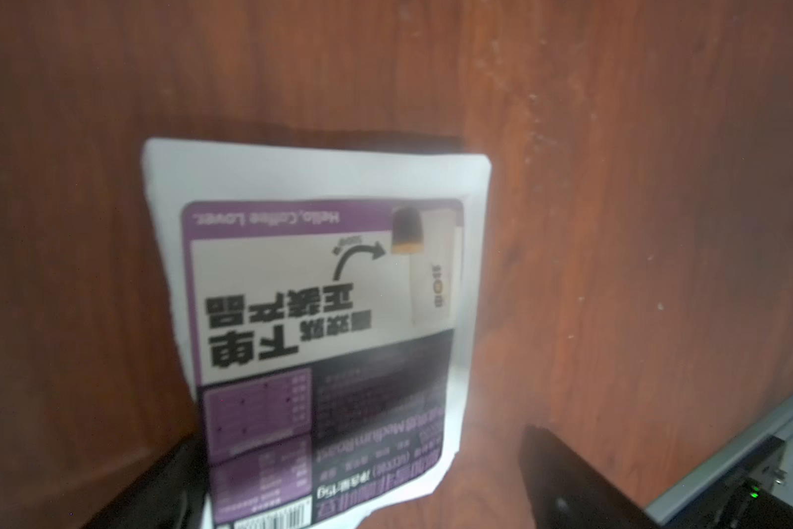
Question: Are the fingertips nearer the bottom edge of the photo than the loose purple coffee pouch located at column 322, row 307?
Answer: Yes.

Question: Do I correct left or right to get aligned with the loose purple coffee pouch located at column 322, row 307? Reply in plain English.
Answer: In the photo, the loose purple coffee pouch located at column 322, row 307 is found to the left of the gripper.

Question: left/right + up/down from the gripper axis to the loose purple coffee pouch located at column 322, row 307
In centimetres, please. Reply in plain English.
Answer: The sideways and vertical offset from the gripper's axis to the loose purple coffee pouch located at column 322, row 307 is 1.3 cm to the left and 3.5 cm up.

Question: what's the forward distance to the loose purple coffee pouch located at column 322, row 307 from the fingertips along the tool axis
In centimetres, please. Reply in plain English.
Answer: The axial distance from the jaws to the loose purple coffee pouch located at column 322, row 307 is 1.2 cm.

